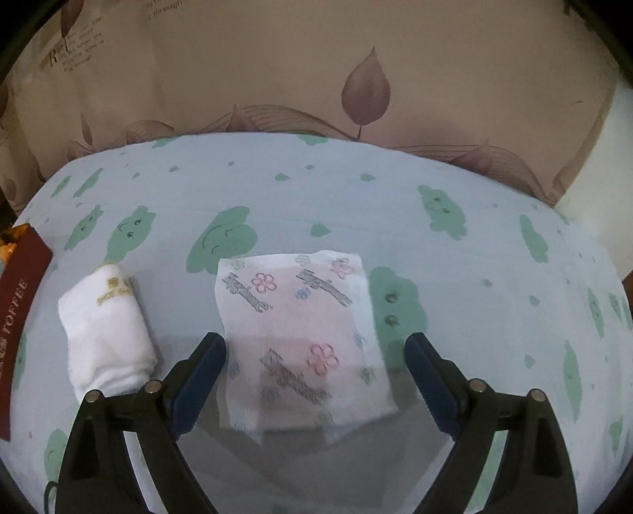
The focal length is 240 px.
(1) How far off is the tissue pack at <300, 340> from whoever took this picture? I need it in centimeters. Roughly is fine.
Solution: Around 11 cm.
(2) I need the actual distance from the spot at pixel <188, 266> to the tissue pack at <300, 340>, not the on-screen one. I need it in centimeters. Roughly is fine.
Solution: Roughly 9 cm in a straight line.
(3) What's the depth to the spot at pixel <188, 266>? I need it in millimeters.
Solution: 148 mm, roughly.
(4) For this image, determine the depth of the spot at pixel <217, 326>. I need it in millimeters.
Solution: The depth is 125 mm.
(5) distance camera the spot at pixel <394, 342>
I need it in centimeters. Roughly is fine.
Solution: I'd say 12 cm.
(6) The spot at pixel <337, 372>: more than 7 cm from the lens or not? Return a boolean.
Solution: True
